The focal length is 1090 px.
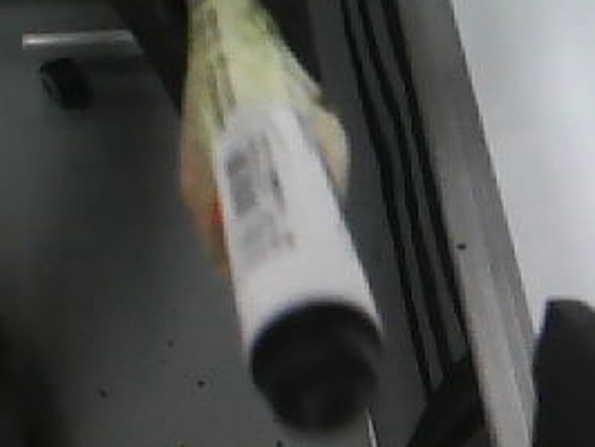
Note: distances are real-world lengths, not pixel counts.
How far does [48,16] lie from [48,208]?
0.287 meters

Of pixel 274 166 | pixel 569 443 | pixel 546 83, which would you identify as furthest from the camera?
pixel 546 83

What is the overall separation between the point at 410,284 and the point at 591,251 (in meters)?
0.259

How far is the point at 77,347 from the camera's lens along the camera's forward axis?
3.868ft

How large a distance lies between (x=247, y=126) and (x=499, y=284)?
0.190 meters

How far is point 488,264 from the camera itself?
12.85 inches

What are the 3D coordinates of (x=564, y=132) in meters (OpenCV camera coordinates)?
(0.078, -0.026, 0.319)

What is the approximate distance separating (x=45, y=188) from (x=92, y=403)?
0.889 ft

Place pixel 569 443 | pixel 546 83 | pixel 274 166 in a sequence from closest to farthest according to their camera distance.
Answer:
pixel 569 443 → pixel 274 166 → pixel 546 83

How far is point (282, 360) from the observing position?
13.1cm

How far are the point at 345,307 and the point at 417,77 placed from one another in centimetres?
24.1

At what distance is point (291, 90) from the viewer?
0.522 ft

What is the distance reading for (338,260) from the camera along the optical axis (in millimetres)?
131

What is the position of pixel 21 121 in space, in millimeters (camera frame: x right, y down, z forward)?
(-335, -123, 1320)

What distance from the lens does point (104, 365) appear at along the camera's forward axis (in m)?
1.168

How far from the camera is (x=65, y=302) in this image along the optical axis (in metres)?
1.207

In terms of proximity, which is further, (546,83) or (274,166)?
(546,83)

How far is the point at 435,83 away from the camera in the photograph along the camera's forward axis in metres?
0.356

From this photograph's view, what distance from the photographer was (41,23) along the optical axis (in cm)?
139.4

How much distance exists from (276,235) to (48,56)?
1282 mm

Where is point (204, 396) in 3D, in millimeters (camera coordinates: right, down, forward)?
(-95, 175, 1150)

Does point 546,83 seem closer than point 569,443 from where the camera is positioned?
No
